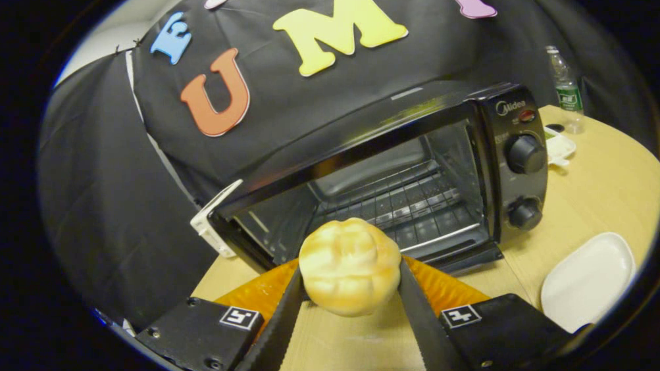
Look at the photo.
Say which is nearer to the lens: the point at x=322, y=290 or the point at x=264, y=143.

The point at x=322, y=290

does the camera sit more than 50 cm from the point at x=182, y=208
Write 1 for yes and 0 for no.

1

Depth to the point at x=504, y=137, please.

Around 12.1 cm

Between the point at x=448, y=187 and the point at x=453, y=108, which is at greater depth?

The point at x=448, y=187

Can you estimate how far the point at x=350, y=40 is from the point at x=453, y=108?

Around 53.5 cm

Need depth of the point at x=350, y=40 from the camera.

Around 46.8 cm

